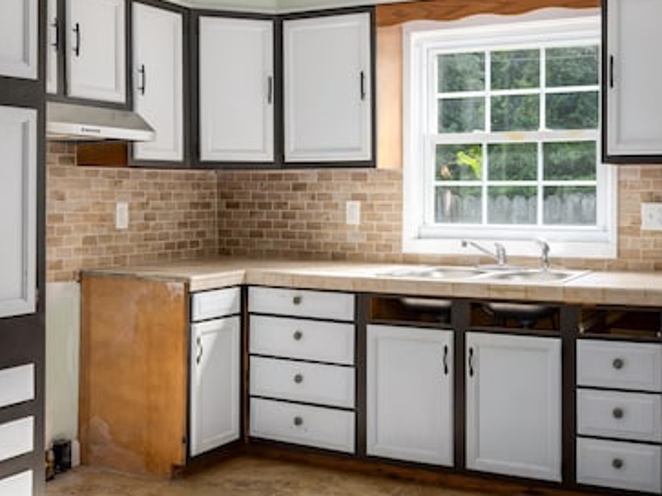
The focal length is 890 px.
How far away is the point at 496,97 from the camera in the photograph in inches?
175

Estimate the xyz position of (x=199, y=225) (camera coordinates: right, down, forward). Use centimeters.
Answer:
(-73, -13, 504)

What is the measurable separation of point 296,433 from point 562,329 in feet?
4.52

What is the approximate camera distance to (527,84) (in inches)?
172

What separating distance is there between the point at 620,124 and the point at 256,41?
1881 mm

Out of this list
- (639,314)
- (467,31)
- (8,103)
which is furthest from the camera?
(467,31)

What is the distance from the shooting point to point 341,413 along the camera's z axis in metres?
4.05

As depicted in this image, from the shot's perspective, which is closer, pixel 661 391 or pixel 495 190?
pixel 661 391

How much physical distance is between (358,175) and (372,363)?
119 centimetres

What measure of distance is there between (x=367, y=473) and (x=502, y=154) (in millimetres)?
1697

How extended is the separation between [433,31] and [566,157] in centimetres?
95

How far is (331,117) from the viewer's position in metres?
4.41

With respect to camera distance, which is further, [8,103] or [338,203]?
[338,203]

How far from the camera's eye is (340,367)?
13.3ft

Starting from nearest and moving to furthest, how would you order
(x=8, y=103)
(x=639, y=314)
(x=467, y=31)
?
(x=8, y=103), (x=639, y=314), (x=467, y=31)

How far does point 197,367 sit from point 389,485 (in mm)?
986

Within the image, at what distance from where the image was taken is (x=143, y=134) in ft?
12.7

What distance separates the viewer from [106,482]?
4.01 m

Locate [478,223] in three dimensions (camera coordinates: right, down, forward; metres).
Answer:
(0.76, -0.13, 4.53)

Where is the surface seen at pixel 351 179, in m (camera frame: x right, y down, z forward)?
(0.11, -0.37, 4.77)

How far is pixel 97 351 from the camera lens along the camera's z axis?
165 inches

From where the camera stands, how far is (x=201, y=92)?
4.42m

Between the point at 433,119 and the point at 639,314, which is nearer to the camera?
the point at 639,314
